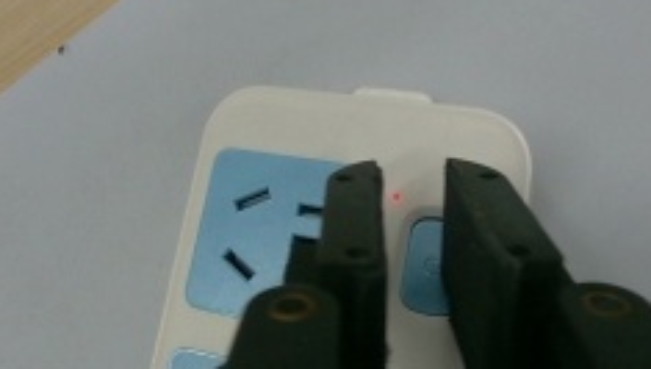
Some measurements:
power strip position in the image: (358,134)
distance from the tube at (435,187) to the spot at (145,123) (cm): No tube visible.
